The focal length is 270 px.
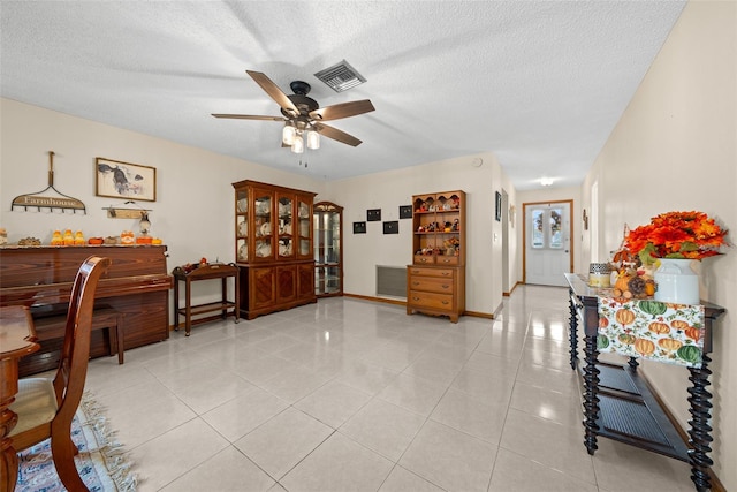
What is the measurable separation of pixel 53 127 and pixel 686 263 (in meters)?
5.39

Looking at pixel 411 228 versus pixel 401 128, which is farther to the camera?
pixel 411 228

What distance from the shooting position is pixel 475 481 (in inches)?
53.7

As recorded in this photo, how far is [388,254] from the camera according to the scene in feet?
17.5

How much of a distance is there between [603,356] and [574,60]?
2993 millimetres

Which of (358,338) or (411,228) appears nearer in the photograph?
(358,338)

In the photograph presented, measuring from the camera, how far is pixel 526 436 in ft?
5.50

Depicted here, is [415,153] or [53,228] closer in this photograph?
[53,228]

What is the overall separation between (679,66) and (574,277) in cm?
164

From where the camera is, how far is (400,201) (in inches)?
203

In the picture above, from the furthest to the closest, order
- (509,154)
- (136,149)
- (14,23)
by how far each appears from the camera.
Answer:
(509,154) > (136,149) > (14,23)

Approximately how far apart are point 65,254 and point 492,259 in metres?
5.24

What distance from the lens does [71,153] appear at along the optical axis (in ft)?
9.73

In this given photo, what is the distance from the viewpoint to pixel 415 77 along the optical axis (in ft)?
7.40

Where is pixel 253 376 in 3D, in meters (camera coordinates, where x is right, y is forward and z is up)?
(-1.04, 2.42, -1.18)

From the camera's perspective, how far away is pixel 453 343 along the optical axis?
10.4 feet

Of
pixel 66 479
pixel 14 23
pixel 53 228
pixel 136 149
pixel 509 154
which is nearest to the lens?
pixel 66 479

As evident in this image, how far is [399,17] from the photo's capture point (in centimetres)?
164

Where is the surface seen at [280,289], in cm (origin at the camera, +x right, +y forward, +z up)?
(-152, 460, -76)

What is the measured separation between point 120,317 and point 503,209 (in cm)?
596

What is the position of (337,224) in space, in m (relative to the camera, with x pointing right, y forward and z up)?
(-0.69, 5.97, 0.49)

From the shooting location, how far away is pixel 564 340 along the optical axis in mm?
3238

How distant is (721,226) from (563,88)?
68.5 inches
